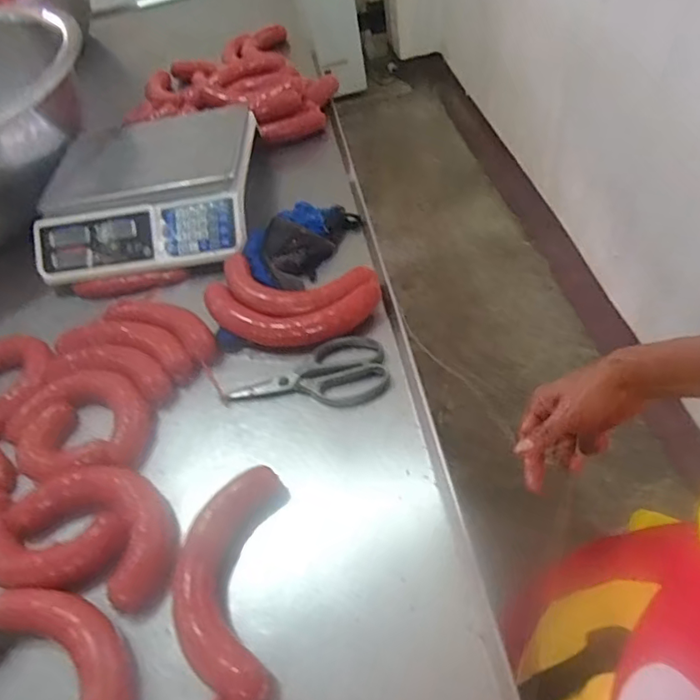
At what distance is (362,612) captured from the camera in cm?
49.1

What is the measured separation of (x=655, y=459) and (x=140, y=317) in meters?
1.206

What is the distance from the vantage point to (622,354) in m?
0.490

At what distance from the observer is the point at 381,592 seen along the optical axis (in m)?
0.500

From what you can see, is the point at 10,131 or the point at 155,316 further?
the point at 10,131

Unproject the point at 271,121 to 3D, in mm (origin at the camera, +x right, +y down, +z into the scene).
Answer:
(-145, -421, 1014)

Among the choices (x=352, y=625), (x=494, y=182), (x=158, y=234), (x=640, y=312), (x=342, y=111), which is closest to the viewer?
(x=352, y=625)

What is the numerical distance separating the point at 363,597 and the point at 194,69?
1167mm

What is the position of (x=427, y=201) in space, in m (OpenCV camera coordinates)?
(0.293, -0.558, 2.061)

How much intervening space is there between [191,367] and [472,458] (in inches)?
35.35

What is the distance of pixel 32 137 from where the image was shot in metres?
0.929

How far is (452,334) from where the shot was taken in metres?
1.688

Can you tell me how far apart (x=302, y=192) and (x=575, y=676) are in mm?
935

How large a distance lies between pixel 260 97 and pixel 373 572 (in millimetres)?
870

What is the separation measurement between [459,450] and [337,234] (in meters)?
0.775

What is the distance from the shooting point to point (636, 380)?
481 millimetres

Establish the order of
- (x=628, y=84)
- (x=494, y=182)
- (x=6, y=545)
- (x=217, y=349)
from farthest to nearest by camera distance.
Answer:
(x=494, y=182)
(x=628, y=84)
(x=217, y=349)
(x=6, y=545)

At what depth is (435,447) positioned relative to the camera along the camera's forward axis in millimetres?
576

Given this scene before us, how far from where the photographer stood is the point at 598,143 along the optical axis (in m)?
1.458

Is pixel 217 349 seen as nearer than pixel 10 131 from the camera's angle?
Yes

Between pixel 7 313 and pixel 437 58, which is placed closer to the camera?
pixel 7 313

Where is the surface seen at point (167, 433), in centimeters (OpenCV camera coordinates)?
(-22.1, 10.1, 66.1)

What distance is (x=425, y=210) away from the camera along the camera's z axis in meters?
2.052
